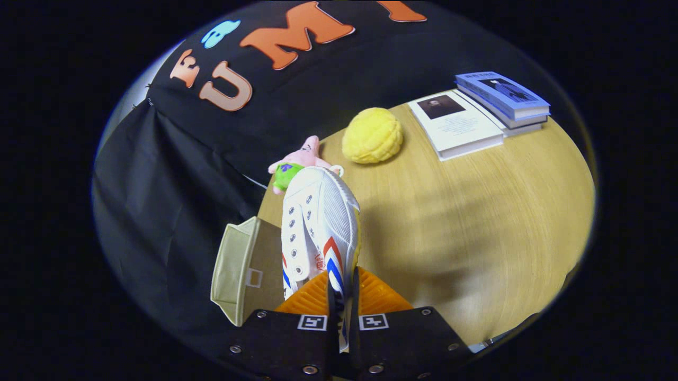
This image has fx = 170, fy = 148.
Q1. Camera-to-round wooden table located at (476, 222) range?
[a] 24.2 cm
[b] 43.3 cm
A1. a

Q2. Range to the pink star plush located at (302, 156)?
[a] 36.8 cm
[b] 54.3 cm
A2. b

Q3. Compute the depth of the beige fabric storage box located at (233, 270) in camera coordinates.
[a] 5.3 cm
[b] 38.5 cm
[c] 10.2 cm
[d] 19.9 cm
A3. b

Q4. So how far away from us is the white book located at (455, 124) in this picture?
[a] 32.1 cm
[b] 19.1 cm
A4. a

